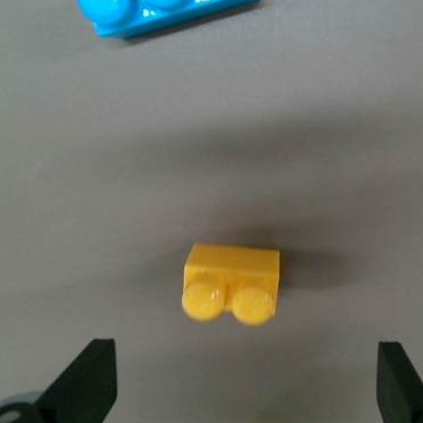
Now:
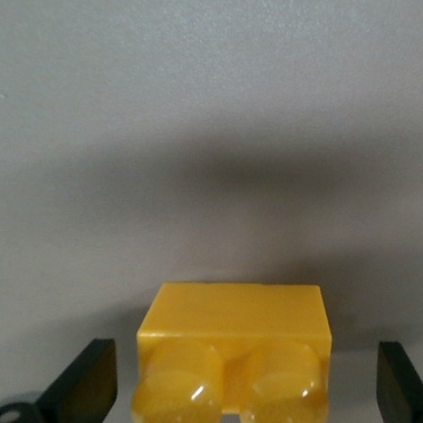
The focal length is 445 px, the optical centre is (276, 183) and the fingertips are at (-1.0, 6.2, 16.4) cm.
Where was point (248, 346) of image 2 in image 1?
[238, 276]
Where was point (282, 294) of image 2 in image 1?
[258, 253]
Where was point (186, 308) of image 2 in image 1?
[207, 256]
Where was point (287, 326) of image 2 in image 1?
[258, 269]
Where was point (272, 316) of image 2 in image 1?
[251, 263]
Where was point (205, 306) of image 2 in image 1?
[217, 256]
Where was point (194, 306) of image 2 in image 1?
[212, 256]
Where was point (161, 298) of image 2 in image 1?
[195, 250]
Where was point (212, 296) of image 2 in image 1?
[220, 251]
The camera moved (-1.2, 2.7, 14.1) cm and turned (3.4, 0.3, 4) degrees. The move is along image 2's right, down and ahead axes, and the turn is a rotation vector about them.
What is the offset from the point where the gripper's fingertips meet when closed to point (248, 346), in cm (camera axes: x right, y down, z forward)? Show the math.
In image 1: (238, 276)
Lens distortion: small
With the camera's turn undone = (238, 276) rotated by (-3.4, -0.3, -4) degrees = (243, 307)
Parallax in y = 307 - 346 = -39 px
Pixels from centre = 307 - 183 = 124 px
Depth = (focal length * move down - pixels from centre * move ahead) / parallax = (445 * 2.7 - 124 * 14.1) / (-39) = (1201.5 - 1748.4) / (-39) = -546.9 / (-39) = 14.0 cm
Right of the camera = (x - centre x) * depth / focal length = (248 - 276) * 14.0 / 445 = -0.9 cm
Down from the camera = (y - centre y) * depth / focal length = (346 - 183) * 14.0 / 445 = 5.1 cm
From the fingertips = (right, down, depth) - fingertips = (-0.9, 5.1, 14.0) - (-1.0, 6.2, 16.4) = (0.1, -1.1, -2.4) cm
Between the fingers? maybe
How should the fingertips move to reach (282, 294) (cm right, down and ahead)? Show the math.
In image 1: (258, 253)
Lens distortion: small, but the parallax is too slight for a reliable depth
Depth by eye ≈ 16.9 cm
Right of the camera = (x - centre x) * depth / focal length = (282 - 276) * 16.9 / 445 = 0.2 cm
Down from the camera = (y - centre y) * depth / focal length = (294 - 183) * 16.9 / 445 = 4.2 cm
From the fingertips = (right, down, depth) - fingertips = (0.2, 4.2, 16.9) - (-1.0, 6.2, 16.4) = (1.2, -2.0, 0.5) cm
Between the fingers? no
